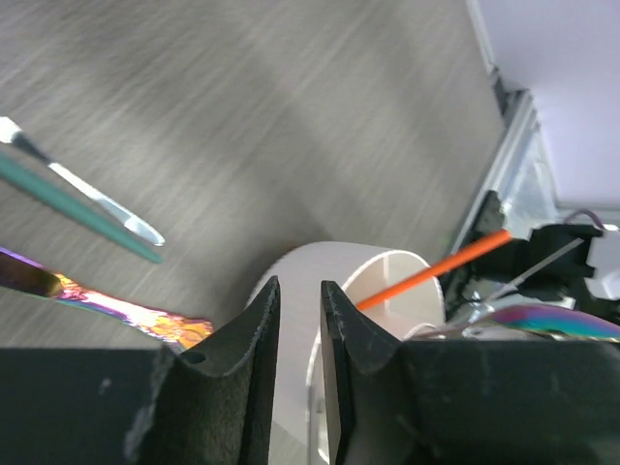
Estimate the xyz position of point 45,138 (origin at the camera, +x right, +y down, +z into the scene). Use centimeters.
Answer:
(-13.8, -5.0, 19.6)

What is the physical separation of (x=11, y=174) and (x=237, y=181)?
0.431 feet

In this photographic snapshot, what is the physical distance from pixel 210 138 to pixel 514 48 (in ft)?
1.83

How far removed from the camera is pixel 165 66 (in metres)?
0.23

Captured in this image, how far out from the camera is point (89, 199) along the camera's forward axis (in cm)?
21.2

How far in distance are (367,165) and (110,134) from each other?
23.0 cm

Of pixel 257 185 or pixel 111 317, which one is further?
pixel 257 185

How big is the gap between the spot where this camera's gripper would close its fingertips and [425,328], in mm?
124

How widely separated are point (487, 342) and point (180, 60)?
0.26 metres

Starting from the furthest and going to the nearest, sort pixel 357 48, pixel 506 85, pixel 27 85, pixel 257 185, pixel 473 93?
1. pixel 506 85
2. pixel 473 93
3. pixel 357 48
4. pixel 257 185
5. pixel 27 85

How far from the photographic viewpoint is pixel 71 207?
0.665 ft

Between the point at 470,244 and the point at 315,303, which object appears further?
the point at 470,244

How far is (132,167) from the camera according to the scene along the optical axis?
226 mm

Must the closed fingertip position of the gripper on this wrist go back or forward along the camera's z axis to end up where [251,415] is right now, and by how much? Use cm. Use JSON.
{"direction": "back", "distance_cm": 9.1}

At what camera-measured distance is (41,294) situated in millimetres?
199

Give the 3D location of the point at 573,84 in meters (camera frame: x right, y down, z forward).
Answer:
(0.412, -0.236, 0.591)

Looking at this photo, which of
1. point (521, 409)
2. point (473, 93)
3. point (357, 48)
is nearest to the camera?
point (521, 409)

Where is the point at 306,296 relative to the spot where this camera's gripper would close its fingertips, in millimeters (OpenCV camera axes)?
(1, 20, 82)

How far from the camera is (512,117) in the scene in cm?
60.6

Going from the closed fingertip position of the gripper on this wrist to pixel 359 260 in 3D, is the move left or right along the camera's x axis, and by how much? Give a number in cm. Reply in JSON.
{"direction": "right", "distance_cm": 3.4}

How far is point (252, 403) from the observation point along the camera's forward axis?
60 millimetres

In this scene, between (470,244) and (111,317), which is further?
(470,244)

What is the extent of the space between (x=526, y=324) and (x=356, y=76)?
25.0 cm

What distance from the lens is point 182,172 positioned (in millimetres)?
247

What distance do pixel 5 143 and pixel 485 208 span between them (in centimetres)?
52.7

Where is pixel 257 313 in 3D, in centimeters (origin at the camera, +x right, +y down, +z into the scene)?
(-1.4, 2.1, 10.2)

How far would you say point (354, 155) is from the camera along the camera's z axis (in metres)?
0.36
